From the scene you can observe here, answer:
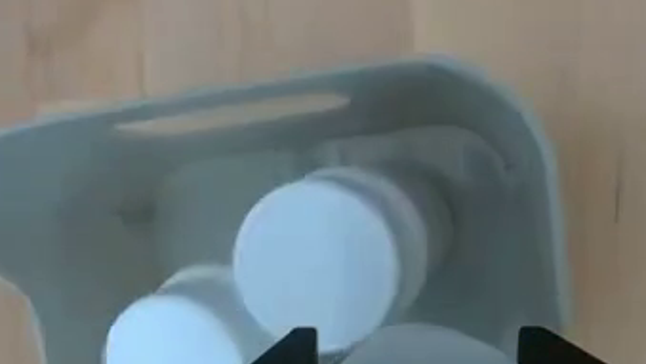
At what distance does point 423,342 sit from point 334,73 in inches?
3.72

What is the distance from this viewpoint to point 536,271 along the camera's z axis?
0.570 ft

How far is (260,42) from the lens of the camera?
206 millimetres

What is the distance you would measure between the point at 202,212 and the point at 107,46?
0.224 feet

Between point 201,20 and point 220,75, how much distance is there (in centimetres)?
1.9

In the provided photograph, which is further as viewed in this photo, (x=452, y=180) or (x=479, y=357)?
(x=452, y=180)

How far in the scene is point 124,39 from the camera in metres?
0.220

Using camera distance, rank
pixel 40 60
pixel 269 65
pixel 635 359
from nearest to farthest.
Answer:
pixel 635 359, pixel 269 65, pixel 40 60

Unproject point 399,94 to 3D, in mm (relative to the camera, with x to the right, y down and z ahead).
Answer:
(20, -23, 166)

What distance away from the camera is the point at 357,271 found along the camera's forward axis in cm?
12.1

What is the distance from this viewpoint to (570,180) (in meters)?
0.179

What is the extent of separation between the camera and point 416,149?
183 millimetres

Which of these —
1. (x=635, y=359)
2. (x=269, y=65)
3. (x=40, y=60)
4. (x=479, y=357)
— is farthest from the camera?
(x=40, y=60)

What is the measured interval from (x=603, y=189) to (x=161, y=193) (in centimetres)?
14.1

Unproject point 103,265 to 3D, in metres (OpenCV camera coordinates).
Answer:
(-0.068, 0.026, 0.191)

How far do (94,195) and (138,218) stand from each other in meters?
0.029

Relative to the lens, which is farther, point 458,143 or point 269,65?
point 269,65

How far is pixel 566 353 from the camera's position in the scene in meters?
0.089

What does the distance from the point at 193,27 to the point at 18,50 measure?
72mm

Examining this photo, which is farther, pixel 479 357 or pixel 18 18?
pixel 18 18

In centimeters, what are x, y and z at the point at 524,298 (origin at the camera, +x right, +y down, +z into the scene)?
(5.8, 3.3, 17.3)

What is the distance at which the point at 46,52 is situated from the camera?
0.230 m

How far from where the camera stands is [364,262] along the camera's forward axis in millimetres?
121
